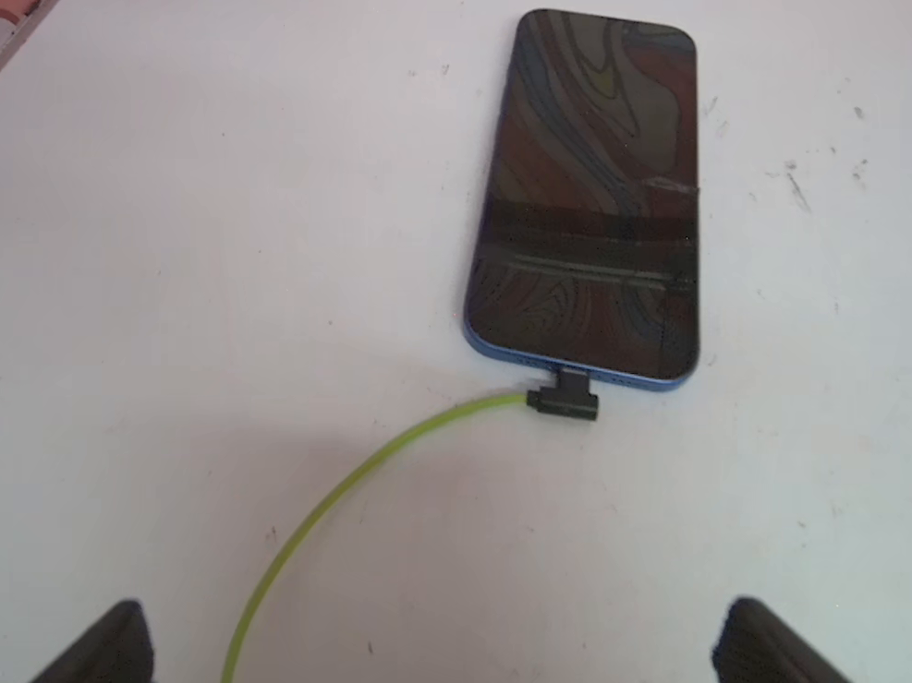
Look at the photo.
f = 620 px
i need the depth for the blue-edged phone at [584, 273]
Use centimeters. Reply in plain English. Relative to the camera, the blue-edged phone at [584, 273] sits at a depth of 19.5 cm.
From the wrist camera, does the blue-edged phone at [584, 273] show up left or right of the gripper? Reply in plain English. The side of the gripper that the blue-edged phone at [584, 273] is on is the right.
